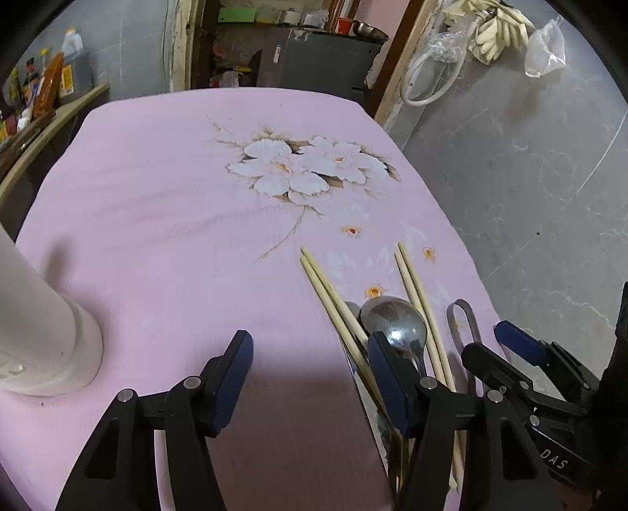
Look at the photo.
1. Who's farther from the camera here, the steel spoon at (x=396, y=320) or the spot at (x=176, y=372)?
steel spoon at (x=396, y=320)
2. Which of these two is further from the camera: the spot at (x=297, y=274), the spot at (x=152, y=314)?
spot at (x=297, y=274)
3. what is distance of the spot at (x=181, y=173) to the camera
[cm] Digits only.
17.9
4. Estimate depth: the spot at (x=358, y=446). [cm] Digits only.
10.4
5. Is the camera more than 12 cm away from the spot at (x=323, y=193)? Return a boolean.
true
6. Where along the depth axis is the spot at (x=171, y=332), counting from the camera, in cm? Digits only.
11.5
7. From the steel spoon at (x=396, y=320), how far is the spot at (x=176, y=372), in cm? Digits only.
12.9
